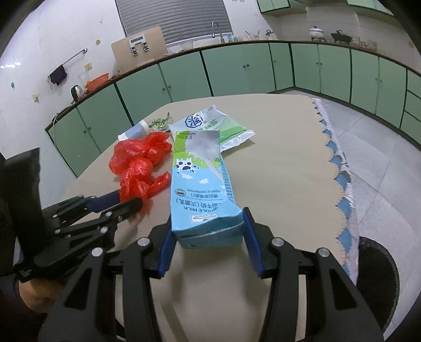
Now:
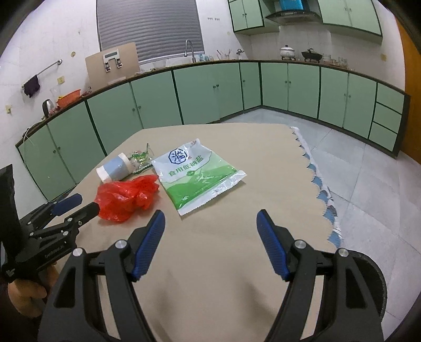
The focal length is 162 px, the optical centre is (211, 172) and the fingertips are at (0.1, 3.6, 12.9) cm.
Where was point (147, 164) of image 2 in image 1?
[165, 129]
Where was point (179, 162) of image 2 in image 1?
[194, 126]
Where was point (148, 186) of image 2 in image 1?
[159, 143]
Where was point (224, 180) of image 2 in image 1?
[233, 138]
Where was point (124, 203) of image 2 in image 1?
[135, 157]
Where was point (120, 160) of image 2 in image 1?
[139, 126]
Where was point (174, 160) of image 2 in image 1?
[190, 124]
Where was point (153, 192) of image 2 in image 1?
[164, 151]
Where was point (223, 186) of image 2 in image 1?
[230, 144]
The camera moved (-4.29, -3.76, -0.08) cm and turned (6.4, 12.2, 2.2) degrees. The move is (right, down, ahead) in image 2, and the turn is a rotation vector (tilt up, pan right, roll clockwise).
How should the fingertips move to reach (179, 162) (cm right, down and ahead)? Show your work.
Match in image 1: (194, 126)
Lens distortion: small
Corrected for the turn = (194, 126) rotated by (-6.4, -12.2, -2.2) degrees = (157, 145)
Parallax in x = 157 - 179 = -22 px
Pixels from centre = 157 - 211 = -54 px
Depth = (focal length * move right - pixels from centre * move ahead) / parallax = (162 * (-4.29) - (-54) * (-0.08)) / (-22) = (-694.98 - 4.32) / (-22) = -699.3 / (-22) = 31.8 cm
Right of the camera ≈ -6.5 cm
Down from the camera ≈ -1.9 cm
From the fingertips = (right, down, depth) - fingertips = (-6.5, -1.9, 31.8) - (0.1, 3.6, 12.9) = (-6.6, -5.5, 18.9) cm
Is that point where the fingertips would close? no
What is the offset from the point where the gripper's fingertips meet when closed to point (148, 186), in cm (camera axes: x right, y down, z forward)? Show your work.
Match in image 1: (159, 143)
Lens distortion: small
Corrected for the turn = (159, 143) rotated by (-6.4, -12.2, -2.2) degrees = (118, 162)
Parallax in x = 118 - 148 = -30 px
Pixels from centre = 118 - 211 = -93 px
Depth = (focal length * move right - pixels from centre * move ahead) / parallax = (162 * (-4.29) - (-93) * (-0.08)) / (-30) = (-694.98 - 7.44) / (-30) = -702.42 / (-30) = 23.4 cm
Right of the camera ≈ -9.8 cm
Down from the camera ≈ 2.1 cm
From the fingertips = (right, down, depth) - fingertips = (-9.8, 2.1, 23.4) - (0.1, 3.6, 12.9) = (-9.9, -1.5, 10.5) cm
Is that point where the fingertips would close? no
